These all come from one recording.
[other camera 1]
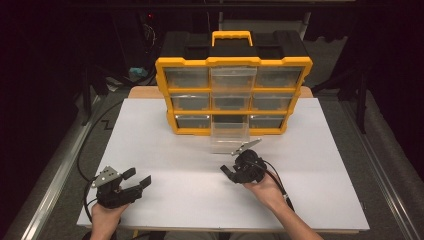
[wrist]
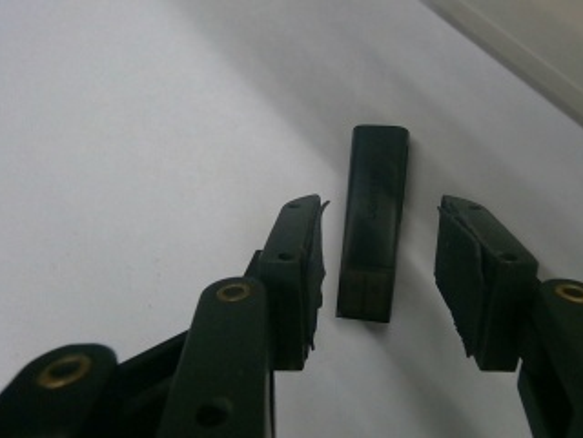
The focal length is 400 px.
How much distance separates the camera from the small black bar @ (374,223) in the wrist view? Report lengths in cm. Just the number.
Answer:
12
